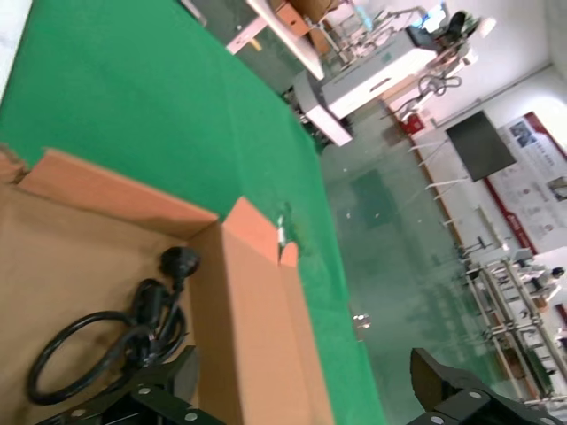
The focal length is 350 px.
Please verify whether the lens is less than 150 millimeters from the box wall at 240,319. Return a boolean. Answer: false
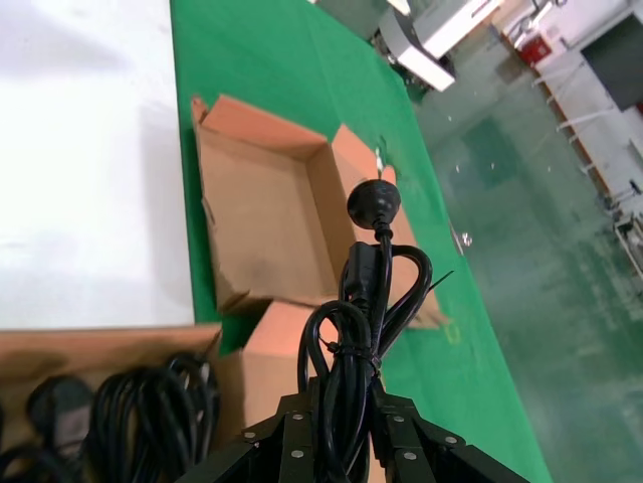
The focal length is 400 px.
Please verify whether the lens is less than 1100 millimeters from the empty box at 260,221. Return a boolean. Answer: true
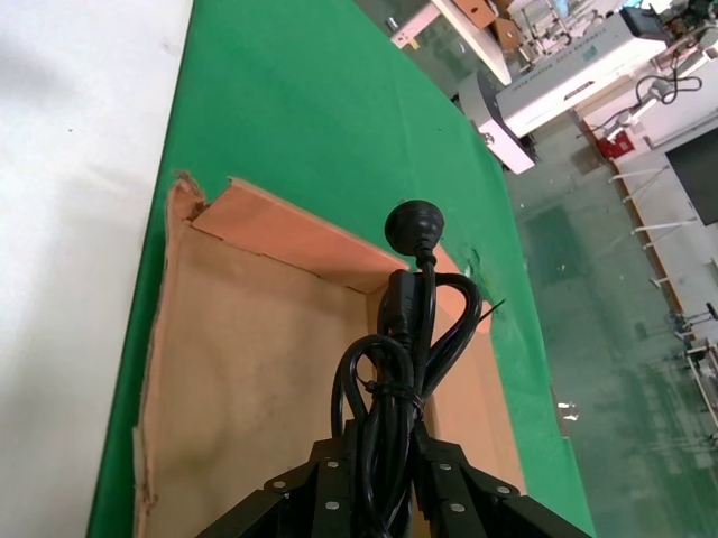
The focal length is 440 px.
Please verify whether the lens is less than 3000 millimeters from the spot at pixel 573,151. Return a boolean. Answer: false
